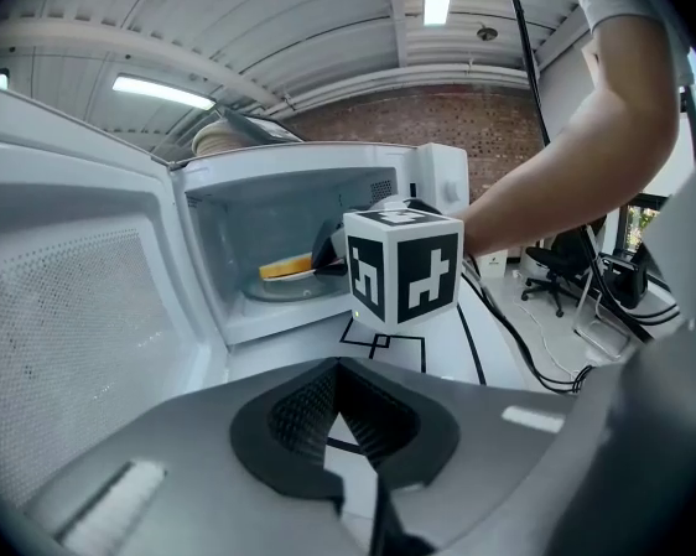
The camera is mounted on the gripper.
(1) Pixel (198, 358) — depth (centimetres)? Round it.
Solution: 15 centimetres
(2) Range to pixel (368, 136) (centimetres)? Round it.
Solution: 218 centimetres
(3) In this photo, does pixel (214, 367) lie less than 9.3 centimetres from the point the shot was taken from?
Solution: No
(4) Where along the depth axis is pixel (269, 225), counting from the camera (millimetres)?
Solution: 432 millimetres
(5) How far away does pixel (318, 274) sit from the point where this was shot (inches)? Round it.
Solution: 10 inches
